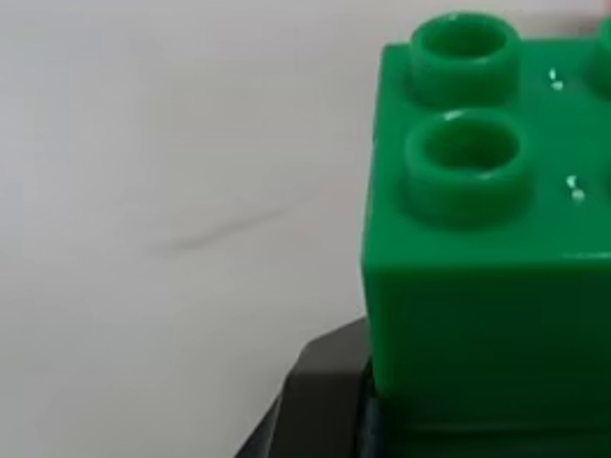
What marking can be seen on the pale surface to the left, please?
There is a faint, darker diagonal streak on the pale surface.
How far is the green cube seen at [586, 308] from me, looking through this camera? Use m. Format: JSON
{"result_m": 0.066}
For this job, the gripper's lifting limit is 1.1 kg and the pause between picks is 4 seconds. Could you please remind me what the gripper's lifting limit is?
1.1 kg
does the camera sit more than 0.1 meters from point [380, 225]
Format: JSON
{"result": false}
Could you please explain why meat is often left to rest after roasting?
Resting helps the meat hold on to its juices when it is sliced.
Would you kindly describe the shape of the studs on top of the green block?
They are short, round cylinders with hollow centres.
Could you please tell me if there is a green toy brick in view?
Yes, there is.
